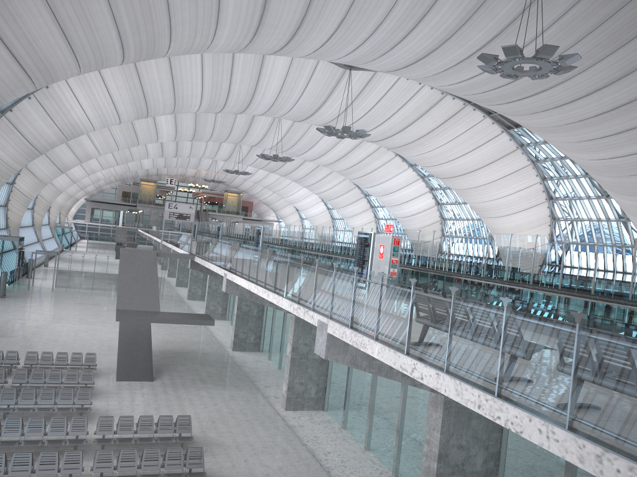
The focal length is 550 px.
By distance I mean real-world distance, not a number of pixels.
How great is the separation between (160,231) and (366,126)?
68.0ft

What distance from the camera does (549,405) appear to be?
512 cm

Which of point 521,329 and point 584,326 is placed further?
point 521,329

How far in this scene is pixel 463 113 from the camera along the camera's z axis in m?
45.1

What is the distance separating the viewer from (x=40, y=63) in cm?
2288

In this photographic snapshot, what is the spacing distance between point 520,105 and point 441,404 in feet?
90.6

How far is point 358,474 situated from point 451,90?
2705 cm

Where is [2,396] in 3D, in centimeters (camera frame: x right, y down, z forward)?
(-982, 491, 1713)

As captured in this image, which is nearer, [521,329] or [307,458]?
[521,329]

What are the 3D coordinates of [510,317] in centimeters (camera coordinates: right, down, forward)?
(200, 83, 574)

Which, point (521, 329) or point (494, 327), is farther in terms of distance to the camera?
point (494, 327)

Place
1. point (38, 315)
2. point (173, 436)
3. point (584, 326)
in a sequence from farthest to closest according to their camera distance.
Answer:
point (38, 315) > point (173, 436) > point (584, 326)

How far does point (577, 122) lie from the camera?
112 feet

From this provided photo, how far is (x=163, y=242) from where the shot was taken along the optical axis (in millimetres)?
45376

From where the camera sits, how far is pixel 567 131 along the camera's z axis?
3576 cm

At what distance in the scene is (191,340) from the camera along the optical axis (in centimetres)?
3119

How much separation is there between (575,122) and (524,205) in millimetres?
18575

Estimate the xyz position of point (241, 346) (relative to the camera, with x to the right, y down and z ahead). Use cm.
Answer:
(-425, 595, 3025)

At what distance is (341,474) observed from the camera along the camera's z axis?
15.6 metres

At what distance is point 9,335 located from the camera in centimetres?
2765

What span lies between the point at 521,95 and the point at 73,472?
30.3 metres

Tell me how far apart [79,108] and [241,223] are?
51.2ft

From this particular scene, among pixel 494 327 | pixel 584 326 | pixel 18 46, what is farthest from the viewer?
pixel 18 46
